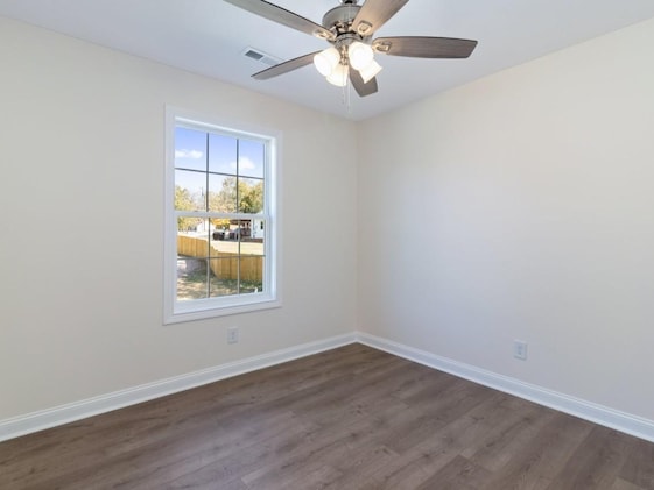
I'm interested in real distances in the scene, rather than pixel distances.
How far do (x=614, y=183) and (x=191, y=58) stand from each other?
3.05m

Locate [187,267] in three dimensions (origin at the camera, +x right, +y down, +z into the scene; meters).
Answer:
(-1.18, 0.19, 2.93)

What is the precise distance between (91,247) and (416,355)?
113 inches

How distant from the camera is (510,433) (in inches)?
83.6

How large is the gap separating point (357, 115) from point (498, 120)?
1.50 m

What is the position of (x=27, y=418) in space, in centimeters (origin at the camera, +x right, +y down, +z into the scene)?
(-185, 107, 216)

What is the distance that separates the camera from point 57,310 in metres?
2.27

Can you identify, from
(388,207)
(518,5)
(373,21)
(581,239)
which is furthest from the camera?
(388,207)

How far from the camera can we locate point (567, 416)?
2.30 meters

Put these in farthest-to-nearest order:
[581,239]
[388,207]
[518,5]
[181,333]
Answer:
[388,207] → [181,333] → [581,239] → [518,5]

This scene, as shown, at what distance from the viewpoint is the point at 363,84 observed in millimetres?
2021

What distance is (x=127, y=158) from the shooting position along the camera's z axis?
252cm

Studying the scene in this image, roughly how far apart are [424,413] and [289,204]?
7.10 ft

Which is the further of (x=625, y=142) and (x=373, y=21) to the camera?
(x=625, y=142)

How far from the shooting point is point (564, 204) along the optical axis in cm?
238

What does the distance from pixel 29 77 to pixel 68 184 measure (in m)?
0.67

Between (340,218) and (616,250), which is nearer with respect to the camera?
(616,250)

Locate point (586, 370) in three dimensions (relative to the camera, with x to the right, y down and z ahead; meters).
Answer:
(1.77, 0.86, 2.29)

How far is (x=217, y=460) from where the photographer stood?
1.91 metres

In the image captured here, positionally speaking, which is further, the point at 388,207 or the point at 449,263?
the point at 388,207

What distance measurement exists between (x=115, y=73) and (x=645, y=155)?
352cm

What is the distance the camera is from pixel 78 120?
2.33 metres

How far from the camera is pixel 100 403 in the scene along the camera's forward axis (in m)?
2.40
